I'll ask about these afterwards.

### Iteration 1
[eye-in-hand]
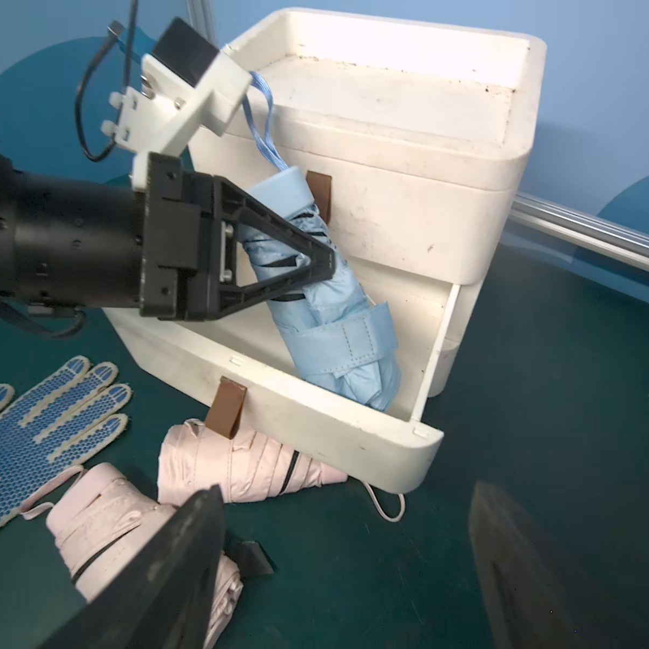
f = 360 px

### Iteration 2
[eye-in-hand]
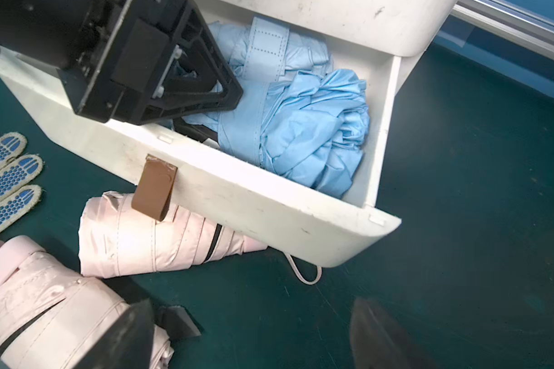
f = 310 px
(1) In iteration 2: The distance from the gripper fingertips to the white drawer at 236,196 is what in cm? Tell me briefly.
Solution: Measured at the fingertips, my distance to the white drawer at 236,196 is 9.6 centimeters.
